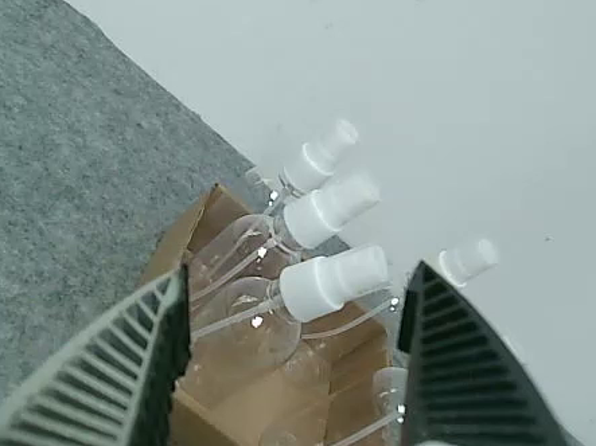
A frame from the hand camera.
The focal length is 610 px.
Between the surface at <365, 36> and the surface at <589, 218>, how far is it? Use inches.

around 10.5in

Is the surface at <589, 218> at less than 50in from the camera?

yes

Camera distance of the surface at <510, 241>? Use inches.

around 23.9in

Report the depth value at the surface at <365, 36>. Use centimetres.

around 53.3cm

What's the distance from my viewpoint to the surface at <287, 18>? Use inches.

around 21.1in

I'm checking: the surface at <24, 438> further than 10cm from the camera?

no

